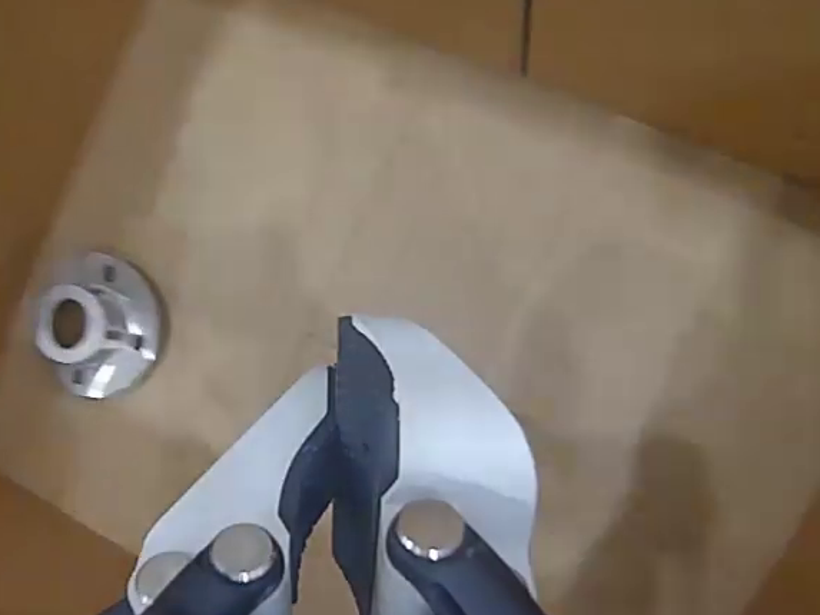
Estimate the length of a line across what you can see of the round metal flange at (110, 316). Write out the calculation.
True size ≈ 4.7 cm
Edge pixels: (51, 361), (151, 286)
Size in pixels = √((151 − 51)² + (361 − 286)²) = 125 px
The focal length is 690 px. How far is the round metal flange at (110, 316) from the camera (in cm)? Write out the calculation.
Depth = focal length × true size ÷ size in pixels = 690 × 4.7 ÷ 125 = 25.9 cm
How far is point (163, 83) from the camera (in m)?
0.267
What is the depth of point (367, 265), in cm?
25.0
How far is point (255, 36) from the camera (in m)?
0.257
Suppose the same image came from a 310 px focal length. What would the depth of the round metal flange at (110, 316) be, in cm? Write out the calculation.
Depth = focal length × true size ÷ size in pixels = 310 × 4.7 ÷ 125 = 11.7 cm
